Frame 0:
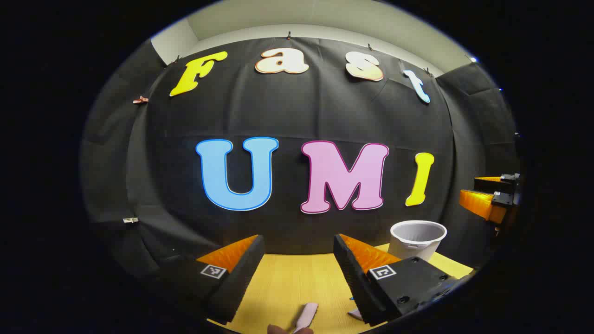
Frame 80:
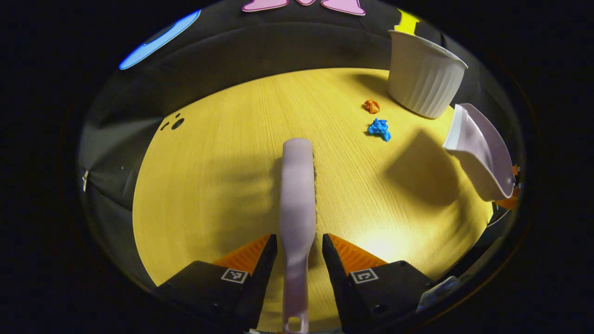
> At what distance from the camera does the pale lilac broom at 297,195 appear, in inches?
5.4
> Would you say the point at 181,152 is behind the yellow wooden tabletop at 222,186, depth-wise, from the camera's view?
yes
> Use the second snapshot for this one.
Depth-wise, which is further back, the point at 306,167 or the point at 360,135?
point at 360,135
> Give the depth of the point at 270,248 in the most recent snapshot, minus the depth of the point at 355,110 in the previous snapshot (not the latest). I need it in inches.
-12.3
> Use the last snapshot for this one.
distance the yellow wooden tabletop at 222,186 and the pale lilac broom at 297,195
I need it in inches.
5.3
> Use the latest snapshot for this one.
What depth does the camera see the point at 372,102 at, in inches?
10.1
